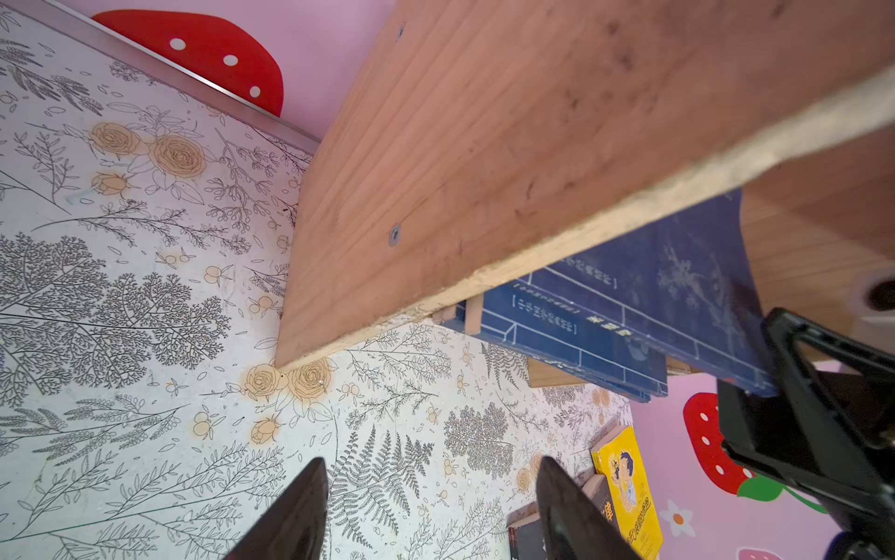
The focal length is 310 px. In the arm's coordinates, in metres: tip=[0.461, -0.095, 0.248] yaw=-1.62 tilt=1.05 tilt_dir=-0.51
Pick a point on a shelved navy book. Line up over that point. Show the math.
Shelved navy book: pixel (660, 288)
Where the gripper would land: (267, 451)
Error right in the image ~ 0.095 m
Error up in the image ~ 0.067 m
Image right, in the arm's axes = (cos(yaw), sin(yaw)) = (cos(-1.62), sin(-1.62)) = (-0.049, -0.999)
Image up, in the arm's axes = (-sin(yaw), cos(yaw)) = (0.999, -0.049)
Move = error right * image right + error up * image up = 0.095 * (-0.049, -0.999) + 0.067 * (0.999, -0.049) = (0.062, -0.098) m
New position = tip + move = (0.461, -0.095) + (0.062, -0.098) = (0.523, -0.193) m
Length of the move = sqrt(0.062**2 + (-0.098)**2) = 0.116 m
Lined up before the move (within 0.02 m)? 0.116 >= 0.02, so no
